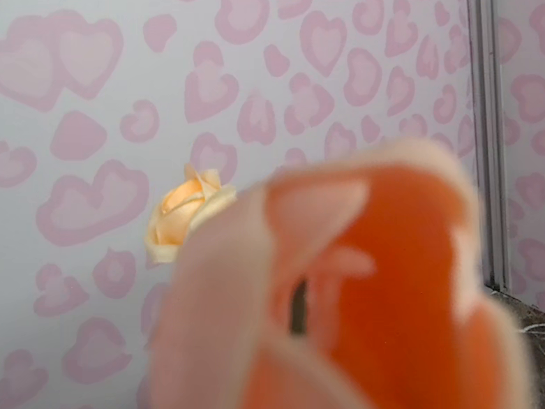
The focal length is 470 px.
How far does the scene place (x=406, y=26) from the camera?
2.040 feet

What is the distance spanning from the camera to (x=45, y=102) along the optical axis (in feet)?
1.355

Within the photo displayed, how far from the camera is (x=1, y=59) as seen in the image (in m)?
0.387

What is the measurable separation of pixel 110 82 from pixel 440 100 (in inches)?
19.17

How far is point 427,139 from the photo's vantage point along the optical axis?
27.48 inches

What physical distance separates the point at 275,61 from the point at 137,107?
0.544ft

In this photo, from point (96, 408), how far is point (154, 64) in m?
0.321

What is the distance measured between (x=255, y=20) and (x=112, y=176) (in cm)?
21.7

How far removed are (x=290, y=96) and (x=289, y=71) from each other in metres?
0.028

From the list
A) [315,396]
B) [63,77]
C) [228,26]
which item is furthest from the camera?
[228,26]

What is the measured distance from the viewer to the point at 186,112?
48.4 cm

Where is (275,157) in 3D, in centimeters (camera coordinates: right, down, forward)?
(0.4, -5.5, 55.8)

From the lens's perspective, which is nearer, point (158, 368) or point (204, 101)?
point (158, 368)

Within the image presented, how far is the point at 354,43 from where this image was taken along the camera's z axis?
1.909 feet

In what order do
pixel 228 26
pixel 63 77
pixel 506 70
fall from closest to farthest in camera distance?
pixel 63 77, pixel 228 26, pixel 506 70

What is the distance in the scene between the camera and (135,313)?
19.92 inches

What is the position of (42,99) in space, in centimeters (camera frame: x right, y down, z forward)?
(-20.1, -8.8, 41.1)

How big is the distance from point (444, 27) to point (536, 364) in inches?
18.15

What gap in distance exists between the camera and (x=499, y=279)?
852 millimetres

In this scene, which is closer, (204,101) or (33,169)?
(33,169)

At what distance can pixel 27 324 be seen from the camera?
452mm

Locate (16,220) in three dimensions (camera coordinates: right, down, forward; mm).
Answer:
(-221, 9, 425)

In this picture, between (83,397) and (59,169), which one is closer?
(59,169)
